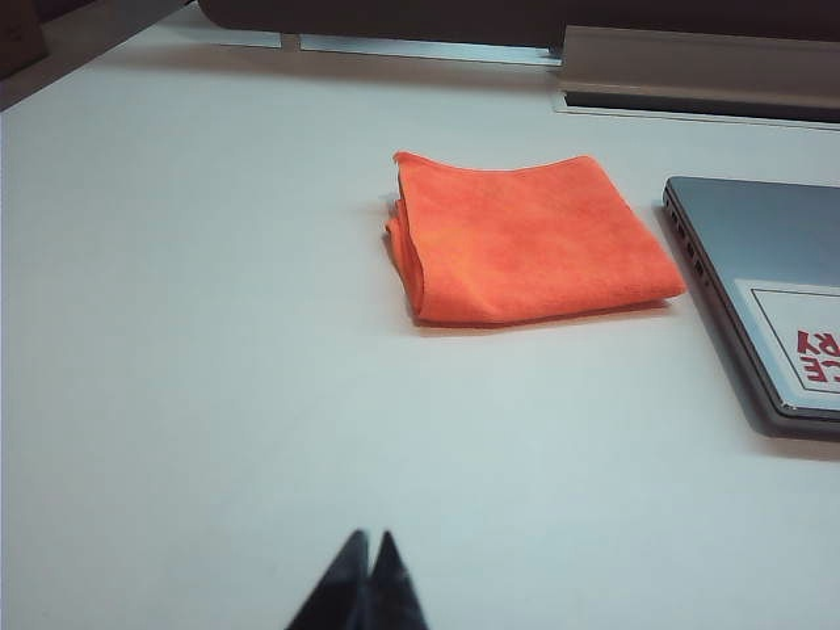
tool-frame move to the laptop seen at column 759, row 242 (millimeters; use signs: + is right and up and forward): [207, -58, 280]
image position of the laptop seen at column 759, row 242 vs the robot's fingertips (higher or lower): higher
